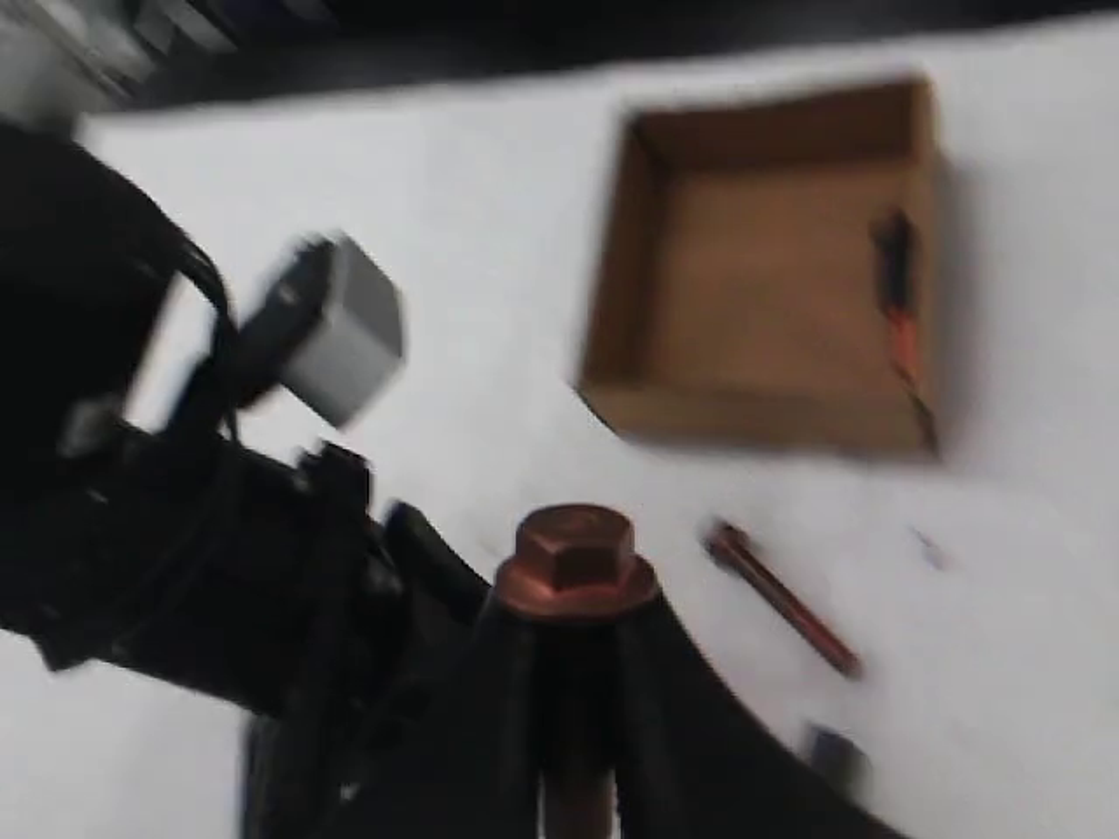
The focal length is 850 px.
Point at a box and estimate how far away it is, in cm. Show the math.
Position in the image: (771, 263)
Endpoints: (757, 102), (757, 448)
Span in the image = 448 - 102 = 346 px
Physical span ≈ 17.6 cm
Depth = focal length × physical span / span in the image = 850 × 17.6 / 346 = 43.2 cm
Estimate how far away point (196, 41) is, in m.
0.82
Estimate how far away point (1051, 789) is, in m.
0.30
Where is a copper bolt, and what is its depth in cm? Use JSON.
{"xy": [574, 561], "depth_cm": 10.0}
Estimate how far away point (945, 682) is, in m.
0.33
